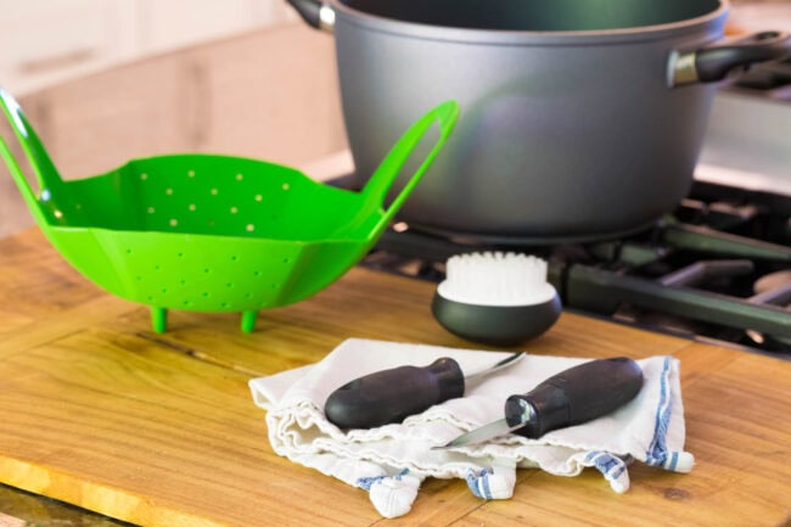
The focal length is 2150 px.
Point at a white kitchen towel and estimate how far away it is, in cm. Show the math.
Location: (450, 419)
Edge pixels: (268, 419), (684, 433)
Apparent size = √((684 − 268)² + (433 − 419)²) = 416 px
Physical size ≈ 23.0 cm
Distance = focal length × physical size ÷ apparent size = 2150 × 23.0 ÷ 416 = 118.9 cm
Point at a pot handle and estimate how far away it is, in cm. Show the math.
Location: (727, 57)
Edge pixels: (668, 74), (790, 39)
Apparent size = √((790 − 668)² + (74 − 39)²) = 127 px
Physical size ≈ 8.1 cm
Distance = focal length × physical size ÷ apparent size = 2150 × 8.1 ÷ 127 = 137.1 cm
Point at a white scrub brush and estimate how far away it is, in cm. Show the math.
Location: (495, 298)
Edge pixels: (435, 296), (560, 302)
Apparent size = √((560 − 435)² + (302 − 296)²) = 125 px
Physical size ≈ 7.8 cm
Distance = focal length × physical size ÷ apparent size = 2150 × 7.8 ÷ 125 = 134.2 cm
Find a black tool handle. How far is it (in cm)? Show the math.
Location: (393, 394)
Edge pixels: (325, 414), (463, 375)
Apparent size = √((463 − 325)² + (414 − 375)²) = 143 px
Physical size ≈ 8.0 cm
Distance = focal length × physical size ÷ apparent size = 2150 × 8.0 ÷ 143 = 120.3 cm
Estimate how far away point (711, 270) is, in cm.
146.9
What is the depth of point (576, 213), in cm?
143.5
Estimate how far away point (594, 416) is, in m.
1.201
